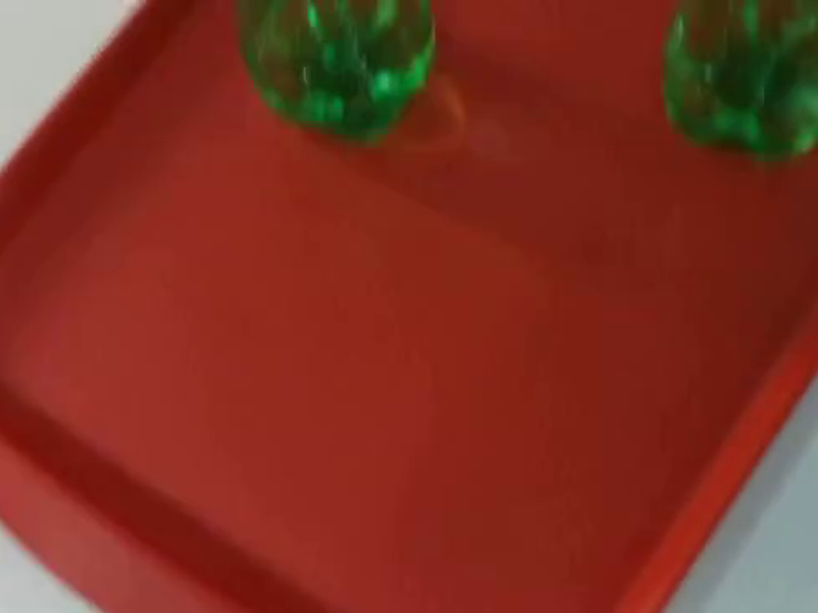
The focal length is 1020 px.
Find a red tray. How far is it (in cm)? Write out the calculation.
Location: (427, 398)
Edges: (116, 40), (759, 456)
Apparent span = sqrt((759 - 116)**2 + (456 - 40)**2) = 766 px
Actual span ~ 25.2 cm
Depth = focal length * actual span / apparent span = 1020 * 25.2 / 766 = 33.6 cm
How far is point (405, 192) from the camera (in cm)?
34.0
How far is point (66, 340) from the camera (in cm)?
33.8
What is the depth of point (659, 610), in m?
0.291
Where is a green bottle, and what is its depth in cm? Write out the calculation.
Location: (338, 66)
Edges: (251, 71), (429, 71)
Apparent span = 429 - 251 = 178 px
Actual span ~ 5.8 cm
Depth = focal length * actual span / apparent span = 1020 * 5.8 / 178 = 33.2 cm
